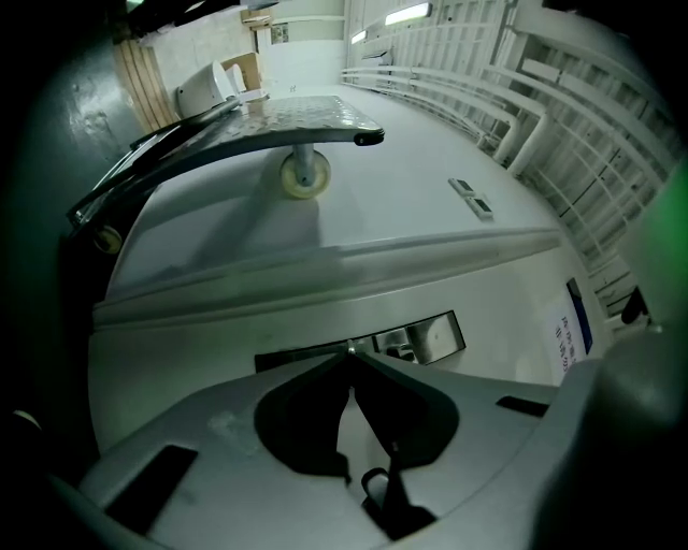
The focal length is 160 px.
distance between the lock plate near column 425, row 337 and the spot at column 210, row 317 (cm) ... 36.2
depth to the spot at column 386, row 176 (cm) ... 47.0
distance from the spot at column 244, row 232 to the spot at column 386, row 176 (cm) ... 44.5
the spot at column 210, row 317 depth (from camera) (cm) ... 23.6
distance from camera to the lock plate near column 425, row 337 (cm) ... 22.1
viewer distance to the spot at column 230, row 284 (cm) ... 26.3
